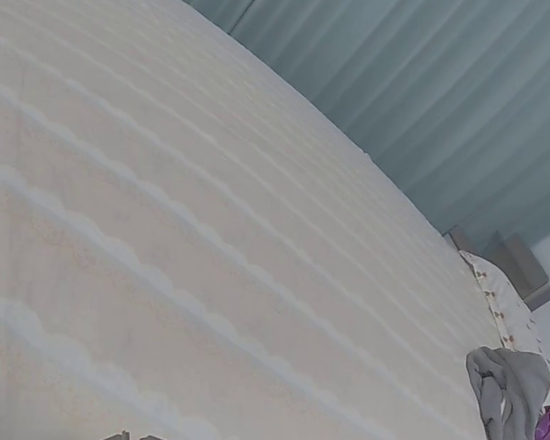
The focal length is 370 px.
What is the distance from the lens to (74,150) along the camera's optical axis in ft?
0.797

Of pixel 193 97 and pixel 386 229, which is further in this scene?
pixel 386 229

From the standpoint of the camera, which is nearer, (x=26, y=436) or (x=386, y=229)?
(x=26, y=436)

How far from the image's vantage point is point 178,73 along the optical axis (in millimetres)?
514

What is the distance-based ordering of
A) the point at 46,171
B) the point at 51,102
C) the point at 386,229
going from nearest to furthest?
1. the point at 46,171
2. the point at 51,102
3. the point at 386,229

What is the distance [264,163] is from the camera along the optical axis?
1.597ft

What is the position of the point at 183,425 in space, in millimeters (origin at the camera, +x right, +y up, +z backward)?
(-43, -110, -174)

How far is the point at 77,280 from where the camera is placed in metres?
0.178

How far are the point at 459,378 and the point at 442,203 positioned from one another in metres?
1.274

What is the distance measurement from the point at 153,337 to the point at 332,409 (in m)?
0.166

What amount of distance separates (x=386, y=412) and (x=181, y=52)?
609mm

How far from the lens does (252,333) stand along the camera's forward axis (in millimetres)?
262

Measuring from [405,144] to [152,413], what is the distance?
1581 millimetres

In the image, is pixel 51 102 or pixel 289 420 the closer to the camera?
pixel 289 420

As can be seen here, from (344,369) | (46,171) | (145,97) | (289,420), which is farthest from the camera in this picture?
(145,97)

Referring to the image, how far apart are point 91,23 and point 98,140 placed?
0.969ft

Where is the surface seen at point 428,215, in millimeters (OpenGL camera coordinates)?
(713, 31, -1755)

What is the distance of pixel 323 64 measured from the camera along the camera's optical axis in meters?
1.397

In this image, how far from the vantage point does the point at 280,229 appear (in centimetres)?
40.2

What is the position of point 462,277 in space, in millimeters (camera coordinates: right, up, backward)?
(611, -166, -1187)

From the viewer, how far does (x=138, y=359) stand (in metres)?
0.178

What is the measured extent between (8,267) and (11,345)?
43 mm

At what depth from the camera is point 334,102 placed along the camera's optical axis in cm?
146.7
